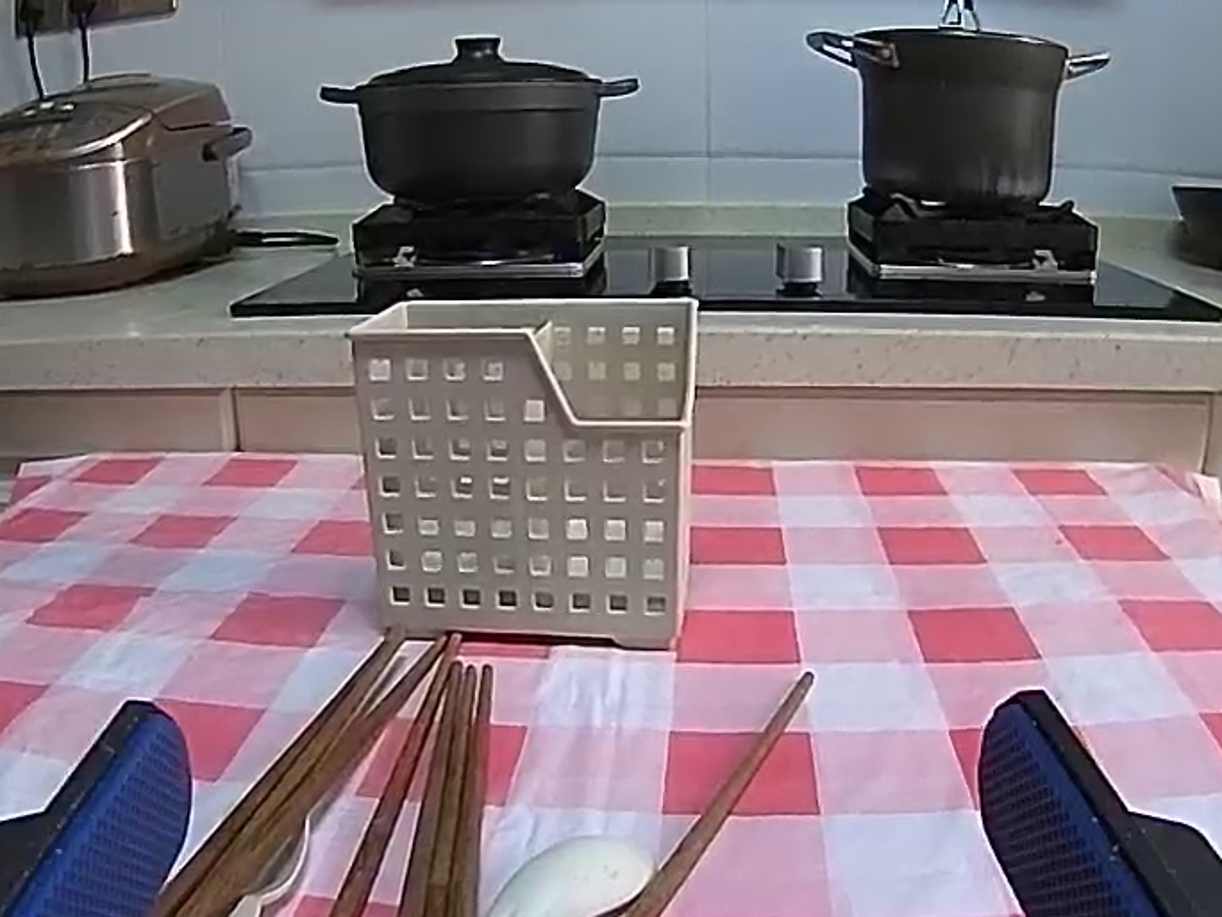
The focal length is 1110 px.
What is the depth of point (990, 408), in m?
0.735
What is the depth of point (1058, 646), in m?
0.473
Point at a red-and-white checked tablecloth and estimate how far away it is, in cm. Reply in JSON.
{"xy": [940, 726], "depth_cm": 41.7}
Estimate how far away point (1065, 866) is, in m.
0.091
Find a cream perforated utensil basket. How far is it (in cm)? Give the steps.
Pixel: (529, 476)
Edges: (365, 473), (690, 473)
Size in the image = 690 - 365 = 325 px
True size ≈ 14.4 cm
Distance from the camera = focal length * true size / size in the image = 1110 * 14.4 / 325 = 49.2 cm
